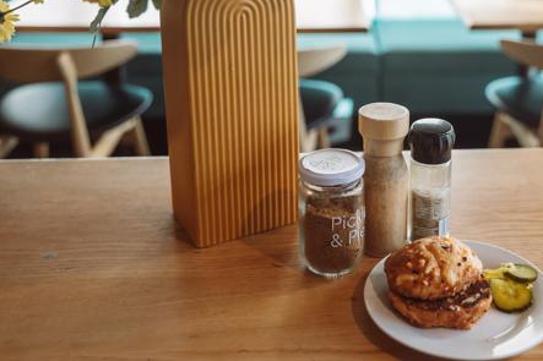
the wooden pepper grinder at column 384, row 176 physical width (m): 0.05
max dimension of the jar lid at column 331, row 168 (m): 0.07
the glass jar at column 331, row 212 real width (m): 0.07
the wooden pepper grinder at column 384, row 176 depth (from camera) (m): 1.41
